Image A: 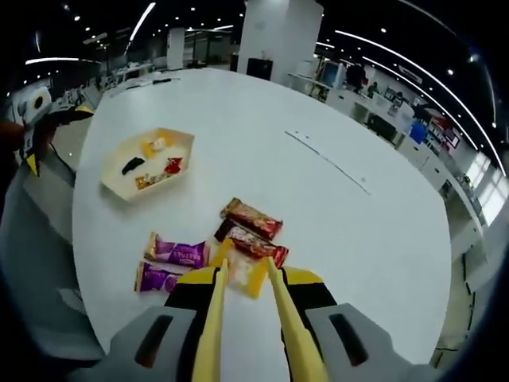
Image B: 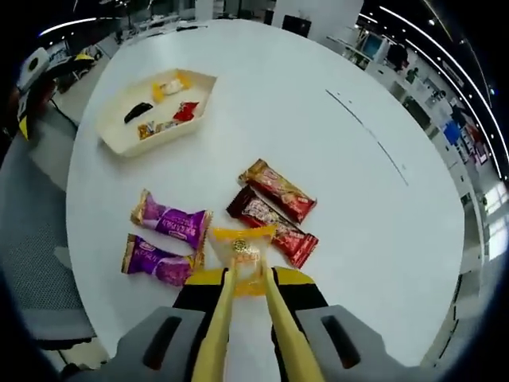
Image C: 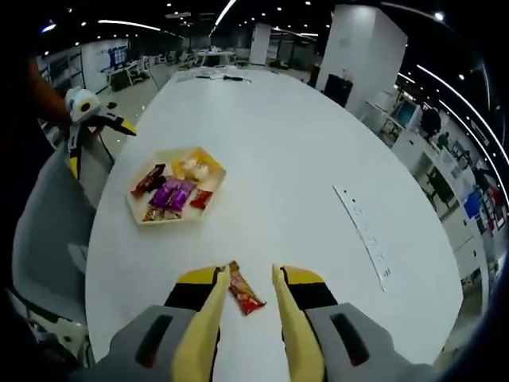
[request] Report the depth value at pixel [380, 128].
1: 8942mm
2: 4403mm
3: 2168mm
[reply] 3
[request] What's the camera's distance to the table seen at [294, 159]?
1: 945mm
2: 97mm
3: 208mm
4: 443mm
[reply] 4
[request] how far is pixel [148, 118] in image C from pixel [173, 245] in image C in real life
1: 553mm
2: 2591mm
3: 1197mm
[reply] 1
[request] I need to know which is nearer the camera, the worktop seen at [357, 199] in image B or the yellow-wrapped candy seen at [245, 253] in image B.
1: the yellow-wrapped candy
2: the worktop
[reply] 1
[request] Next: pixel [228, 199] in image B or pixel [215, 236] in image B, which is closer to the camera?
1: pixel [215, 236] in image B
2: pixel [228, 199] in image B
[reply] 1
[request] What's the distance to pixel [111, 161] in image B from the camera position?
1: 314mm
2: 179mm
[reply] 2
